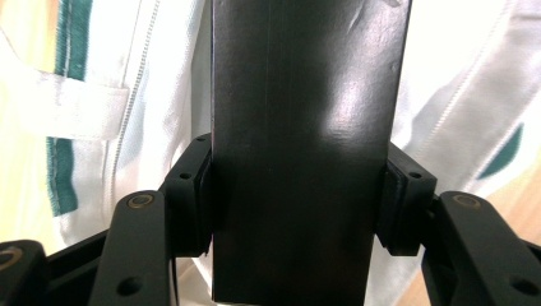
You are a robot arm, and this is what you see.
- Distance of the spot at [75, 235] from camera < 7 inches?
- yes
- Estimate the distance between the camera and the spot at [263, 268]. Reply in plain English.
- 3.5 inches or so.
- Find the real distance, not the image one, between the spot at [227, 212] and the spot at [75, 235]. Reply in plain English.
- About 3.1 inches apart.
- Please estimate how far the spot at [128, 203] lies from the spot at [374, 83]. Reply in plain English.
- approx 2.8 inches
- Can you tell how far the spot at [227, 212] is from the camera? Reply in plain English.
- It's about 3.4 inches away.
- how far is the spot at [263, 268] from the spot at [384, 233] in real life
Reply in plain English.
- Roughly 1.5 inches in a straight line.
